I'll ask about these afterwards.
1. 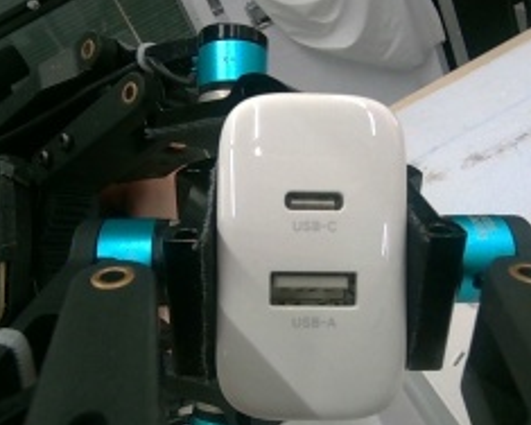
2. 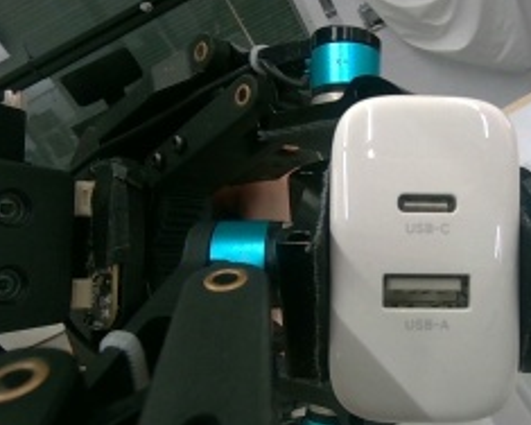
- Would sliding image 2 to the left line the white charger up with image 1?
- Yes.
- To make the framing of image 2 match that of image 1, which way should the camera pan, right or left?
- Right.
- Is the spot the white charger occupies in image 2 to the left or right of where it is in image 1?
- Right.
